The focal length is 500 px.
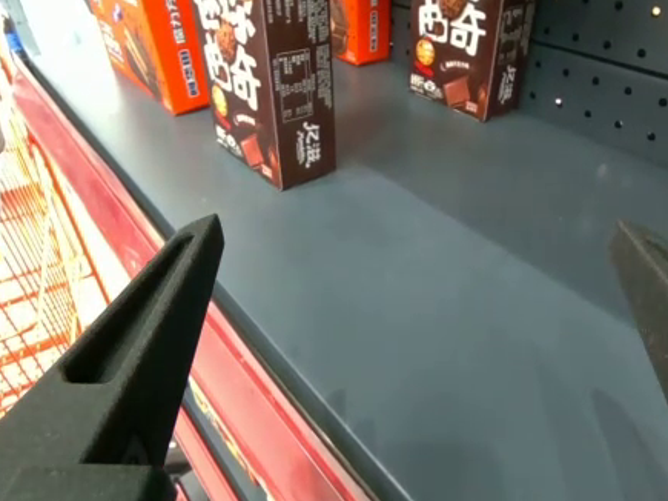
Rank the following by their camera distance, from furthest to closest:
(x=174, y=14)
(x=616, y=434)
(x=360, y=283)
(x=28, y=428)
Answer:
1. (x=174, y=14)
2. (x=360, y=283)
3. (x=616, y=434)
4. (x=28, y=428)

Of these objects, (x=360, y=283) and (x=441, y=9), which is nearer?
(x=360, y=283)

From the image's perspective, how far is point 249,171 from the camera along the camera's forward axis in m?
0.391

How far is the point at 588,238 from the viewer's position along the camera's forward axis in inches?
11.66

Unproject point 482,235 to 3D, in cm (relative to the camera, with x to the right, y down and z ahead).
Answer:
(9.2, -0.9, 30.4)

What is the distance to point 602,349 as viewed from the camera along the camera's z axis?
22.7 cm

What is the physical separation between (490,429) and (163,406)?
0.499ft

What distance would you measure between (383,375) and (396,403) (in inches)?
0.63

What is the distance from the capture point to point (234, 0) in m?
0.316

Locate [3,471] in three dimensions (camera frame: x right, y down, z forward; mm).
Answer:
(-41, 27, 67)

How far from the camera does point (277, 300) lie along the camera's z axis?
10.97 inches

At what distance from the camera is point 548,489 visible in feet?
0.595

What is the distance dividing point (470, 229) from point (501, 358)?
103 mm

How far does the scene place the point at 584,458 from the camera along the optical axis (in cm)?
18.9

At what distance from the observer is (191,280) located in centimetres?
10.7

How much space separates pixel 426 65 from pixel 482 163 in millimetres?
152

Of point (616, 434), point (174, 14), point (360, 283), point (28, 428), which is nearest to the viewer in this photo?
point (28, 428)

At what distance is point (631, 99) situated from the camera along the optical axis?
380 millimetres

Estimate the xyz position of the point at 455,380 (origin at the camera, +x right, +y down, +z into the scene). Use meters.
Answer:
(0.055, 0.059, 0.225)

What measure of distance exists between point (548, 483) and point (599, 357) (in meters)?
0.070

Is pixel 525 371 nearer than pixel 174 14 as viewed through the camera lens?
Yes

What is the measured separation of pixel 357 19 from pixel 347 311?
40.6 cm
